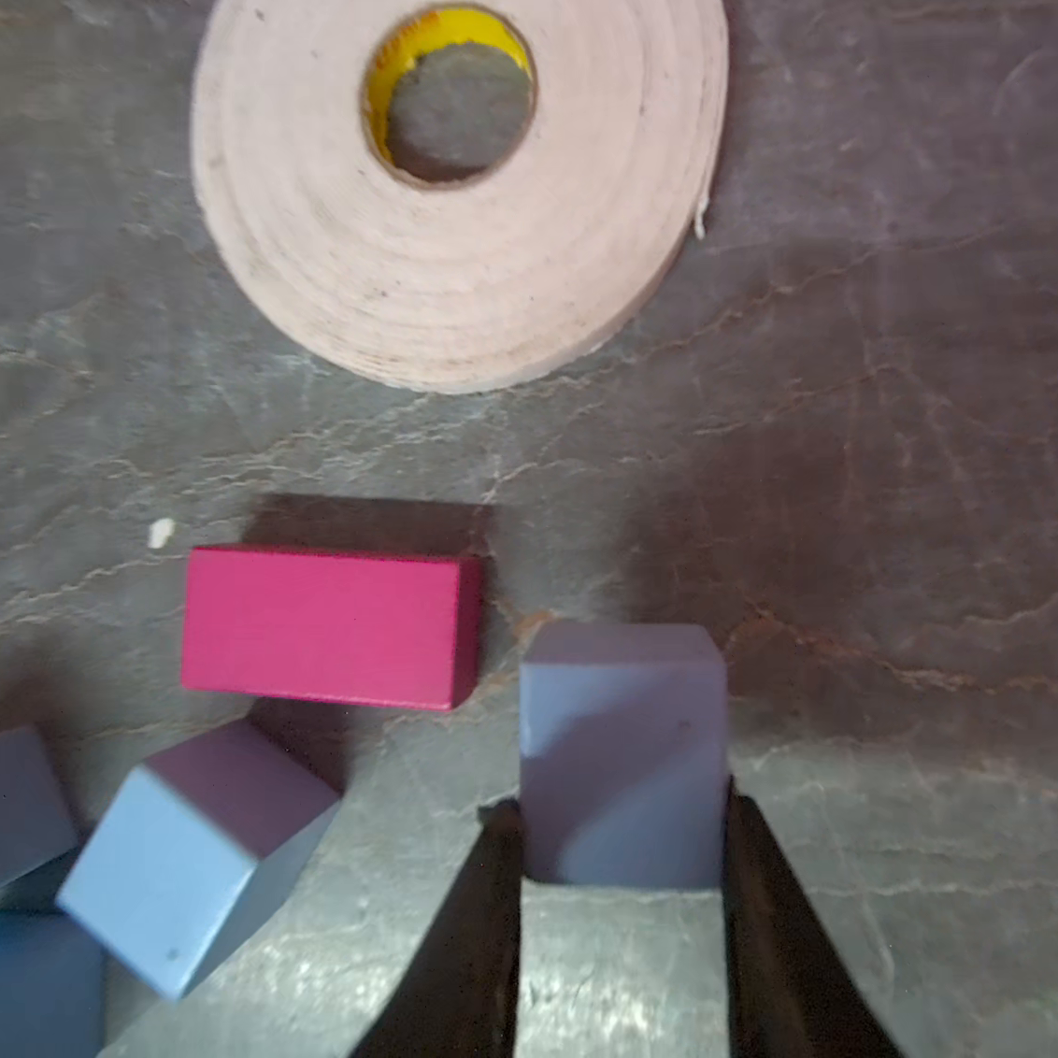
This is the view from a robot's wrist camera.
grip width for the blue block at pixel (621,705) = 0.030 meters
the blue block at pixel (621,705) depth value = 0.090 meters
the pink block at pixel (327,626) distance to camera = 0.130 meters
Distance (the blue block at pixel (621,705), the pink block at pixel (327,626)) = 0.072 meters
